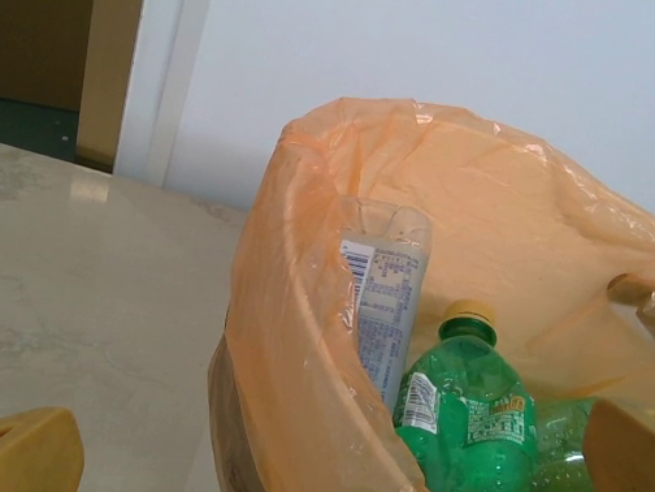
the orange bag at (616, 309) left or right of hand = right
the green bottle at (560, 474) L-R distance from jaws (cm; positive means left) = -12
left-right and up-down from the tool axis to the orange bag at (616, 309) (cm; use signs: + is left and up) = -17, -9
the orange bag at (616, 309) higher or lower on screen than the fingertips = higher
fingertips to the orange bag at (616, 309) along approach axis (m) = 0.18
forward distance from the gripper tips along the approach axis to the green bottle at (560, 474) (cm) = 11
